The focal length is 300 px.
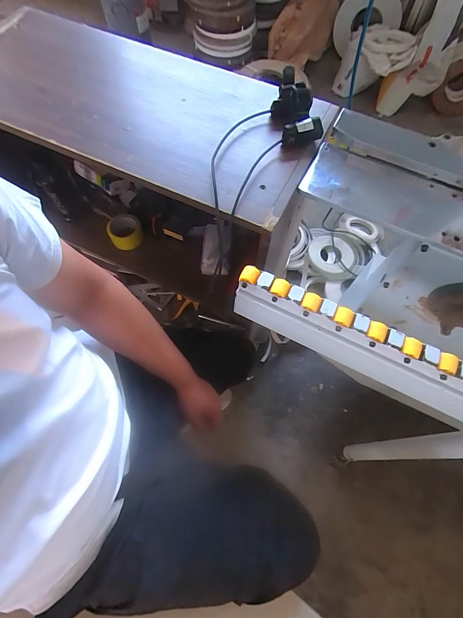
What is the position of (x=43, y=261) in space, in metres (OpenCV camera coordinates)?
(-0.198, -0.050, 0.321)

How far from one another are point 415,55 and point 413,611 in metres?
2.139

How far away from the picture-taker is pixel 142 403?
511 millimetres

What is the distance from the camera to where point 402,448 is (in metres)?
0.743

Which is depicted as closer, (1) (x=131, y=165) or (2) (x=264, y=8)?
(1) (x=131, y=165)

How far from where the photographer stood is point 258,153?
0.528 metres

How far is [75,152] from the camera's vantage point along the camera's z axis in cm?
52.2

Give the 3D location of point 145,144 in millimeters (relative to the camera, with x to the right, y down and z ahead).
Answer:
(-147, -281, 526)

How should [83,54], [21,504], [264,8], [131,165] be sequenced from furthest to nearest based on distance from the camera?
1. [264,8]
2. [83,54]
3. [131,165]
4. [21,504]

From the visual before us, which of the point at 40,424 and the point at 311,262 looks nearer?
the point at 40,424

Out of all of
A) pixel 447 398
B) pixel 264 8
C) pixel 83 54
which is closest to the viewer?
pixel 447 398

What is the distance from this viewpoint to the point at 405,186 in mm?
545

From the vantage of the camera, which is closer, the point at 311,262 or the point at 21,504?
the point at 21,504

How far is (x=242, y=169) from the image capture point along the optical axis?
1.679 ft

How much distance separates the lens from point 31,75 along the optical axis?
23.43 inches

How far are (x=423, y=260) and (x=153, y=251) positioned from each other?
686 millimetres

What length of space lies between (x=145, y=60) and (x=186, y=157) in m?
0.267

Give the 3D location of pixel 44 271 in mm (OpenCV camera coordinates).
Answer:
(-201, -41, 329)

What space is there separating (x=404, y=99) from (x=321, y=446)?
5.621 feet

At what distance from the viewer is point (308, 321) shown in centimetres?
44.4

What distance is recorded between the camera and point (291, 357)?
1246mm

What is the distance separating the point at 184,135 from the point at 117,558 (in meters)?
0.648

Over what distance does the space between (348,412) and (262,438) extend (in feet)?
1.130
